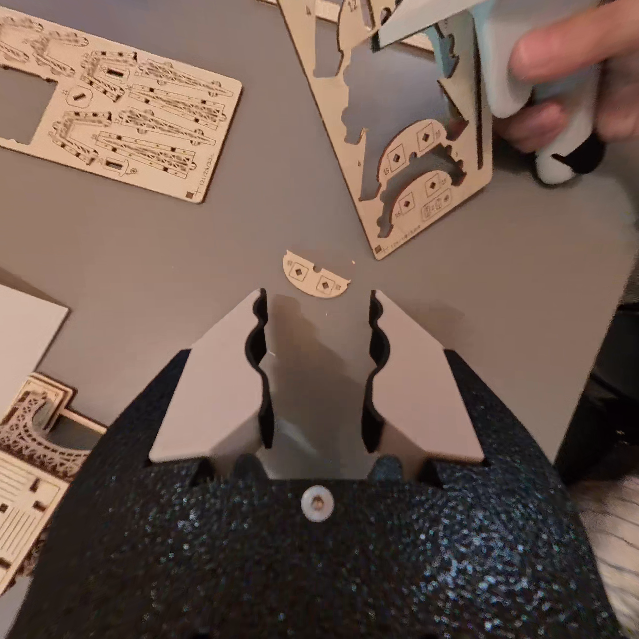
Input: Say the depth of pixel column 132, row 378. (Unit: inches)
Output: It's 6.2 in away.
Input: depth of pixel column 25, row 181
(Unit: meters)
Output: That's 0.164 m.
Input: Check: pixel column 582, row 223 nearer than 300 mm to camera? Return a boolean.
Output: true
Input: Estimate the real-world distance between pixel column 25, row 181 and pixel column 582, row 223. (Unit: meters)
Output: Best guess: 0.365 m.
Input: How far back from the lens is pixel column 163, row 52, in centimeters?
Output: Looks like 18.1 cm.
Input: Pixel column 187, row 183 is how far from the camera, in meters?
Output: The depth is 0.169 m.
